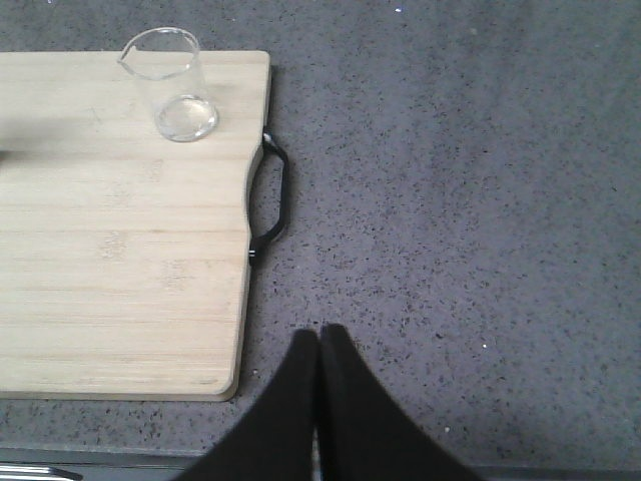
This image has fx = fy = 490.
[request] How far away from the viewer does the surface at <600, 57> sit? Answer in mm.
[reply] 411
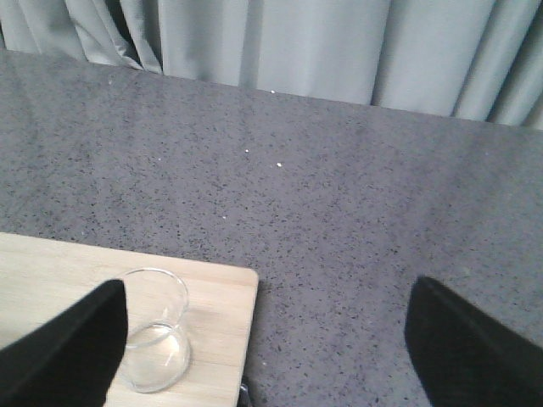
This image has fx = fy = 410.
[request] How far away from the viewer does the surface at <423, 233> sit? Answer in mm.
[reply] 388
